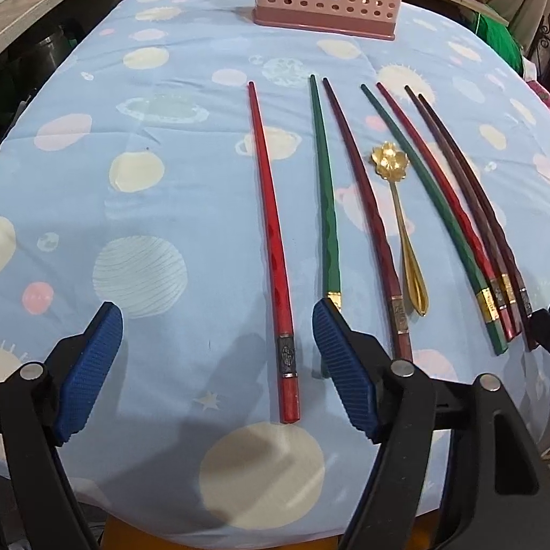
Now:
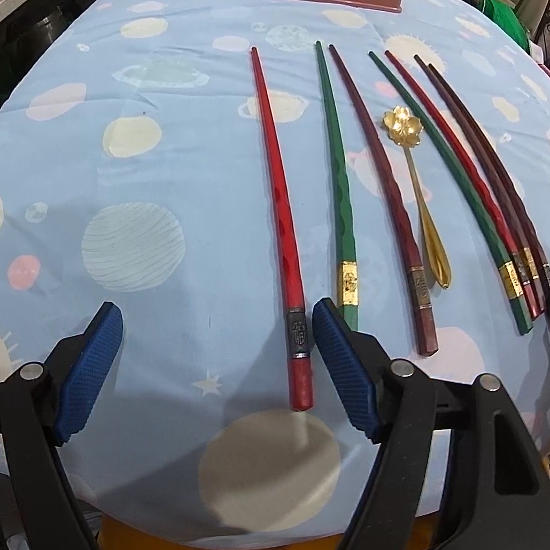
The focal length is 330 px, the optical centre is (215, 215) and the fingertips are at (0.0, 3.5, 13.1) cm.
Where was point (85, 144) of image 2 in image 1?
[92, 176]
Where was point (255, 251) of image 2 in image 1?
[250, 281]
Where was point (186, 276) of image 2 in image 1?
[187, 304]
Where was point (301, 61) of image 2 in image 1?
[295, 96]
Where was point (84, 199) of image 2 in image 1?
[93, 231]
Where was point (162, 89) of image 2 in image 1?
[164, 124]
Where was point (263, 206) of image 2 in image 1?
[257, 241]
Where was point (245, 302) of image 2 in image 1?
[241, 327]
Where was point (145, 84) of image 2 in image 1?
[148, 118]
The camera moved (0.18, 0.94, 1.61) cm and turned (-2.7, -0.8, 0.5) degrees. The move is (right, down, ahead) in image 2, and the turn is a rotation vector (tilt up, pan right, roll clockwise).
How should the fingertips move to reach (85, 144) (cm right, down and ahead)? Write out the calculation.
Match in image 1: (92, 176)
Lens distortion: too large to triangulate
Depth ≈ 18.2 cm
Right of the camera ≈ -7.7 cm
Down from the camera ≈ -4.3 cm
Offset = (right, down, depth) − fingertips = (-7.7, -4.3, 18.2) − (0.0, 3.5, 13.1) = (-7.7, -7.8, 5.1) cm
Would the fingertips close on that exact spot? no
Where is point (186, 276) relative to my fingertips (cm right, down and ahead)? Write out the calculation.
Match in image 1: (187, 304)
Lens distortion: too large to triangulate
Depth ≈ 13.6 cm
Right of the camera = (x − centre x) × depth / focal length = (186 − 215) × 13.6 / 330 = -1.2 cm
Down from the camera = (y − centre y) × depth / focal length = (276 − 215) × 13.6 / 330 = 2.5 cm
Offset = (right, down, depth) − fingertips = (-1.2, 2.5, 13.6) − (0.0, 3.5, 13.1) = (-1.2, -1.0, 0.5) cm
Would the fingertips close on that exact spot? maybe
